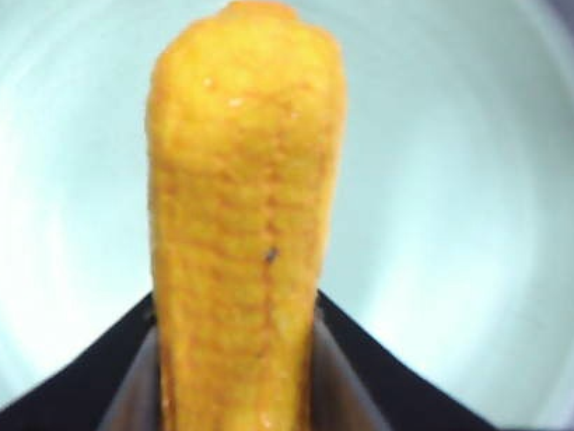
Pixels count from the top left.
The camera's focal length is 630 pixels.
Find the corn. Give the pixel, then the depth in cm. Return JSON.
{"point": [245, 242], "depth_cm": 10}
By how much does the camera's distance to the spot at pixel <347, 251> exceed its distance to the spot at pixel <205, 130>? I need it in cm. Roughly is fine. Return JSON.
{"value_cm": 10}
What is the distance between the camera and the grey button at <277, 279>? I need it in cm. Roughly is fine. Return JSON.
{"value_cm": null}
